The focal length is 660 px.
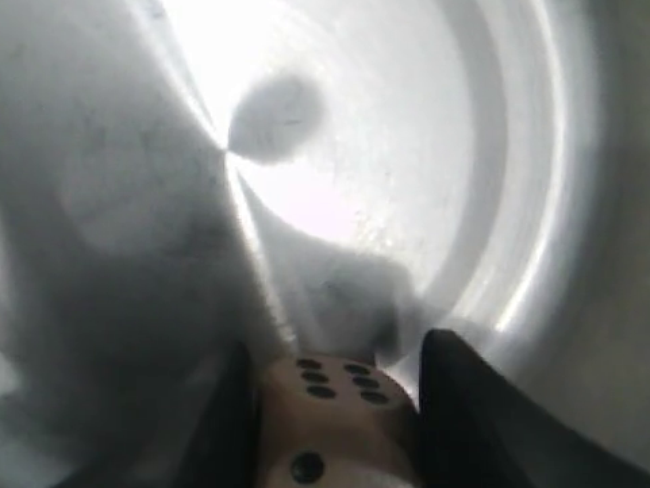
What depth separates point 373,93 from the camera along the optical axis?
0.414ft

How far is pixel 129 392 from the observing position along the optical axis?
0.126m

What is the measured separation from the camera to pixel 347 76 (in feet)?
0.409

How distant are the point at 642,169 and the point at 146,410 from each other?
101 millimetres

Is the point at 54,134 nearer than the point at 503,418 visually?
No

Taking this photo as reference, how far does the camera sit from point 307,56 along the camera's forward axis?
0.123 m

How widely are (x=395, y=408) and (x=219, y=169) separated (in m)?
0.054

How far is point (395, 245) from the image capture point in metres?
0.131

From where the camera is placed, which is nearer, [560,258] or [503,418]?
[503,418]

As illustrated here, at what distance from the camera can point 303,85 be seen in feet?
0.406

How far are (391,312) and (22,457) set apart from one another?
0.076m

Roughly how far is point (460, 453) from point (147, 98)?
0.081 m

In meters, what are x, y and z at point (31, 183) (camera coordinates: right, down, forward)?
(-0.052, -0.011, 0.118)

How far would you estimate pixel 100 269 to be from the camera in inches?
4.82

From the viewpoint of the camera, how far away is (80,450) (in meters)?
0.127

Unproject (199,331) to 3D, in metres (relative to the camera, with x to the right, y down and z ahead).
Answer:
(-0.024, 0.017, 0.126)

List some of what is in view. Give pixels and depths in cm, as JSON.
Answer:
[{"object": "steel bowl", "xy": [416, 135], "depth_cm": 12.9}, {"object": "die", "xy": [331, 467], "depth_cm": 9.3}]
